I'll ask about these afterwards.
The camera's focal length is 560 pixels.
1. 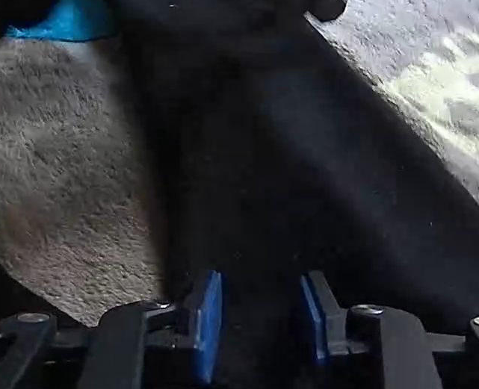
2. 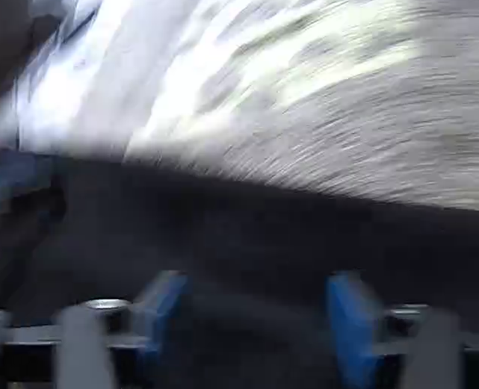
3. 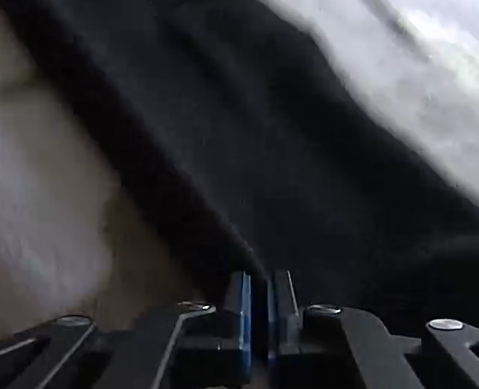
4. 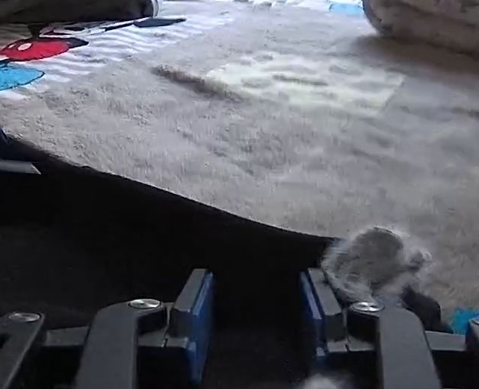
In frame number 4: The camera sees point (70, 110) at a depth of 33.9 cm.
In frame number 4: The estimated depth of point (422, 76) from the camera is 43.1 cm.
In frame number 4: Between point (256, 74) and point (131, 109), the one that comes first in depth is point (131, 109).
